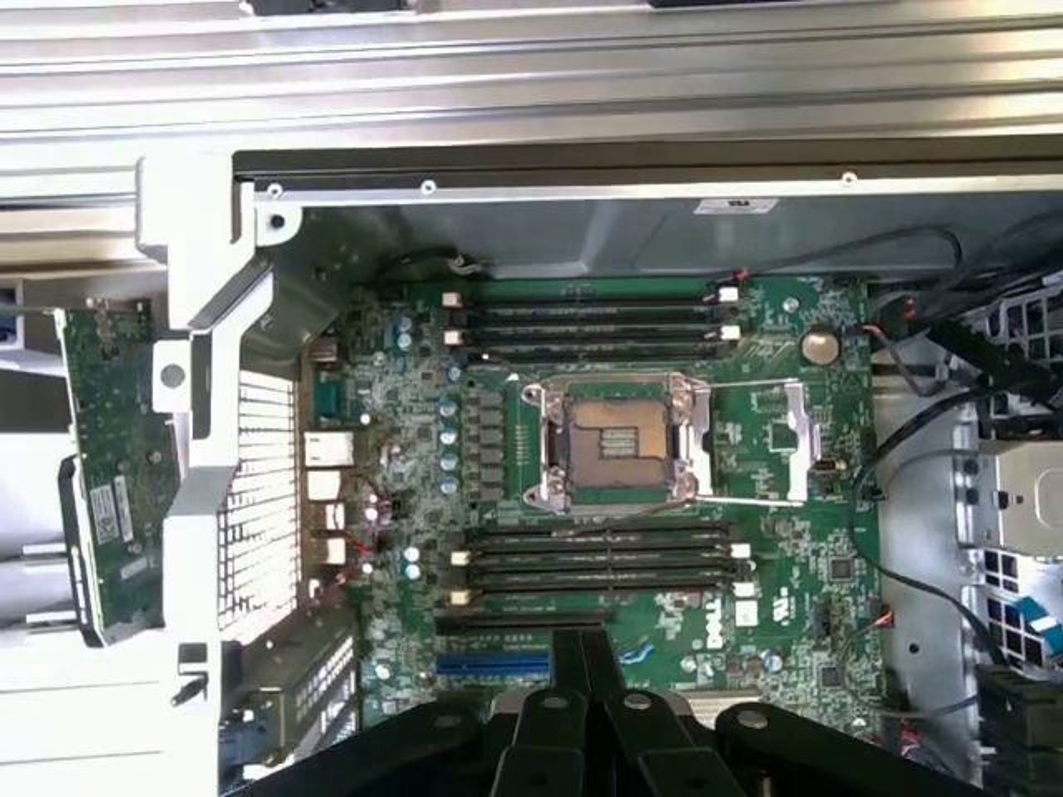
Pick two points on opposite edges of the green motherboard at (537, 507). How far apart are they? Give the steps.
Real span ≈ 27.4 cm
Edge pixels: (346, 507), (844, 507)
Apparent span = 844 - 346 = 498 px
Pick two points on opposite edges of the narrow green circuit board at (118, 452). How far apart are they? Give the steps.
Real span ≈ 15.7 cm
Edge pixels: (115, 312), (124, 637)
Apparent span = √((124 - 115)² + (637 - 312)²) = 325 px
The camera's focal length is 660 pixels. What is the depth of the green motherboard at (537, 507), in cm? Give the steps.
Depth = focal length · real span / apparent span = 660 · 27.4 / 498 = 36.3 cm
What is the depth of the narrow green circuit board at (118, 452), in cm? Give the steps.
Depth = focal length · real span / apparent span = 660 · 15.7 / 325 = 31.9 cm
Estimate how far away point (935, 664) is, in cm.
36.6
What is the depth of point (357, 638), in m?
0.355
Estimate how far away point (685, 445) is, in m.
0.354
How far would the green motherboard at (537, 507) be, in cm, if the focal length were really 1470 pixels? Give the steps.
Depth = focal length · real span / apparent span = 1470 · 27.4 / 498 = 80.9 cm
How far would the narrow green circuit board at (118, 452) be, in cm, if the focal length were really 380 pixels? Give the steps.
Depth = focal length · real span / apparent span = 380 · 15.7 / 325 = 18.4 cm
